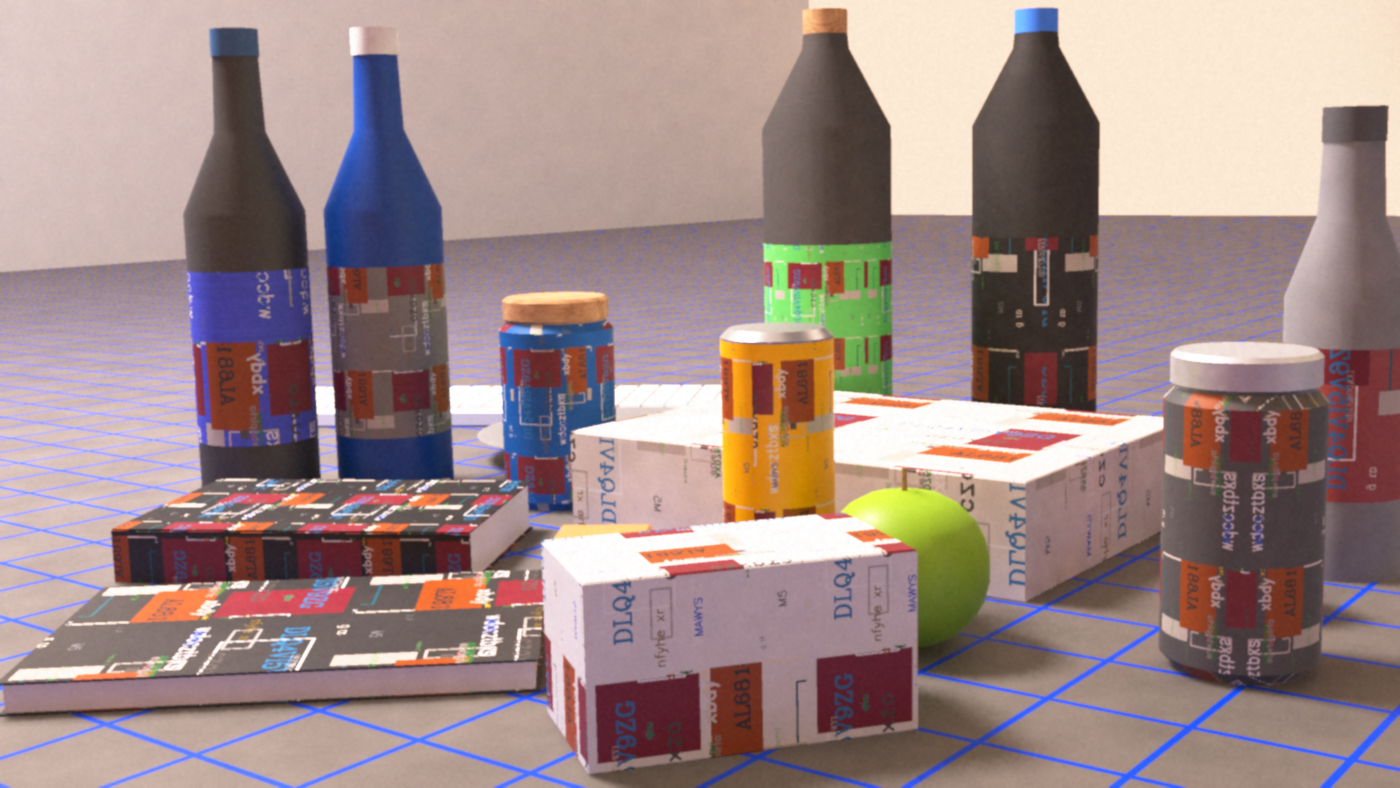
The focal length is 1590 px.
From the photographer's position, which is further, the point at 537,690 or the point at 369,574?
the point at 369,574

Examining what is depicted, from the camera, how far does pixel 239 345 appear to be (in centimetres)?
99.9

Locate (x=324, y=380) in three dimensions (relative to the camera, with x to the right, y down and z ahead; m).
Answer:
(-0.383, -0.014, 1.624)

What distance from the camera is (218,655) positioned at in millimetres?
660

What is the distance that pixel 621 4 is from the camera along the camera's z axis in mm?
5245

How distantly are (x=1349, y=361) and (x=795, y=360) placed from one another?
0.273m

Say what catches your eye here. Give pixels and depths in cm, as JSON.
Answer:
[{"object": "bottle", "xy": [386, 287], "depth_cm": 101.1}, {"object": "can", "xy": [777, 421], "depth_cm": 72.6}]

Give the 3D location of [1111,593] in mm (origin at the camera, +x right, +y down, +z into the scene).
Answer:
(200, 97, 773)

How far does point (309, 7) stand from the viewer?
4.253m

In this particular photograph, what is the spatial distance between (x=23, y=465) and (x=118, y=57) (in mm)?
2914

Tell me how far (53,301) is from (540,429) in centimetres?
204.1

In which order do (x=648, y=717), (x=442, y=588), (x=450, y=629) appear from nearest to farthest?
(x=648, y=717) → (x=450, y=629) → (x=442, y=588)

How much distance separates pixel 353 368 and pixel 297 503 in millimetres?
156

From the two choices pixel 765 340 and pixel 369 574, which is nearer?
pixel 765 340

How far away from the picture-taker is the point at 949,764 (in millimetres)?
560

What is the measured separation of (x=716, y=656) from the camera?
565 millimetres

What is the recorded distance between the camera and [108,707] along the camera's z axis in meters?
0.636

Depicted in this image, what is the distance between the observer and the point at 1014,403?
3.638ft
